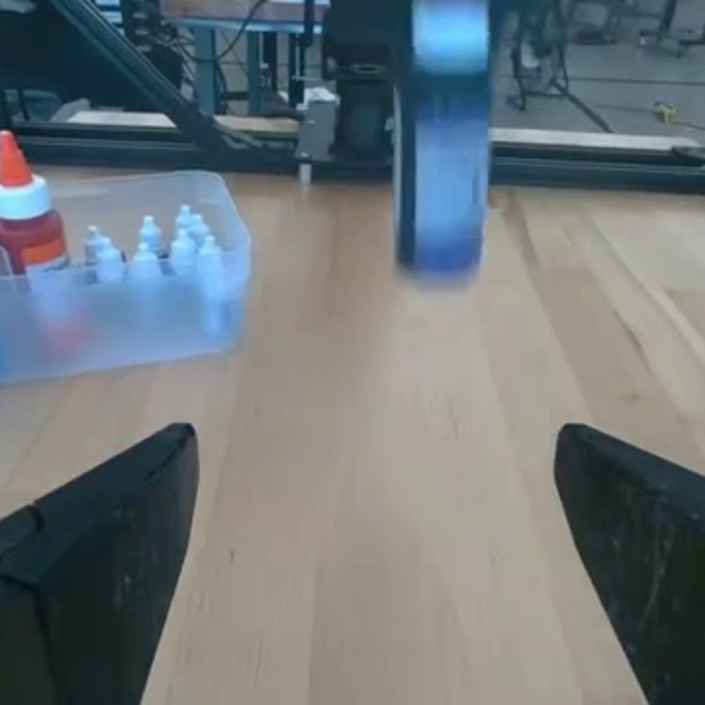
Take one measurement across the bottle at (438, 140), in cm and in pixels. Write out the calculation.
Physical span: about 3.3 cm
Edges: (394, 140), (490, 140)
Span in pixels = 490 - 394 = 96 px
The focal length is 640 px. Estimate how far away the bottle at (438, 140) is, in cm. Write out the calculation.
Depth = focal length * physical span / span in pixels = 640 * 3.3 / 96 = 22.0 cm
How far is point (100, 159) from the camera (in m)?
0.611
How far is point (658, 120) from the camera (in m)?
3.568
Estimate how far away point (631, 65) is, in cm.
414.1
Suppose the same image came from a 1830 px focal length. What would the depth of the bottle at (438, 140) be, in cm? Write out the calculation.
Depth = focal length * physical span / span in pixels = 1830 * 3.3 / 96 = 62.9 cm
